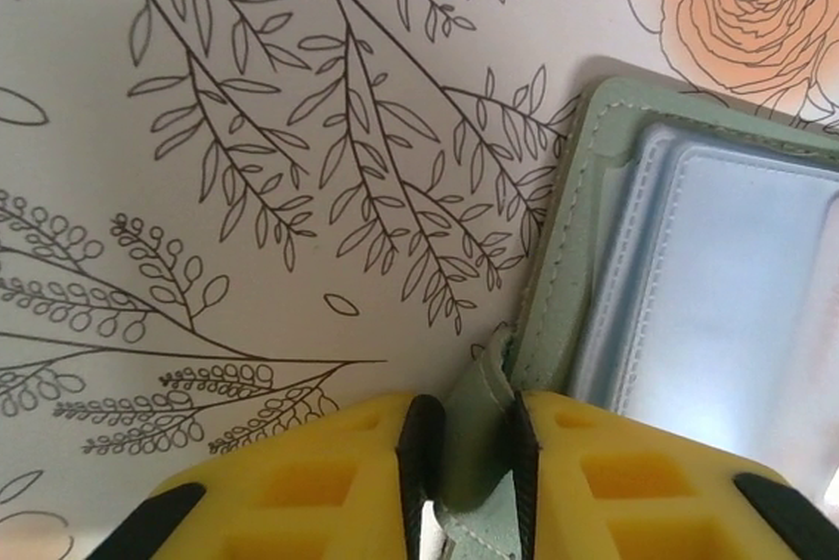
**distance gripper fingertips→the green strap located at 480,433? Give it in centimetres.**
around 0.5 cm

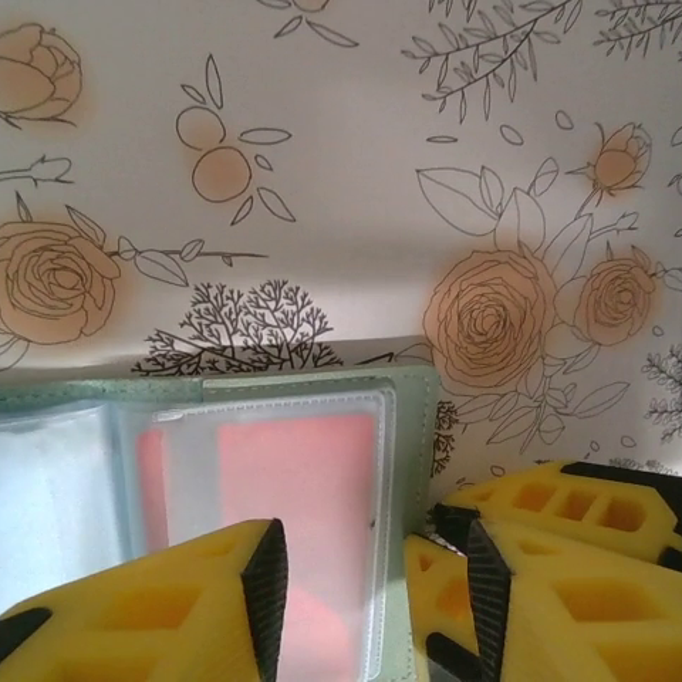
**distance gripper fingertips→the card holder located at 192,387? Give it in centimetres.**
around 5.9 cm

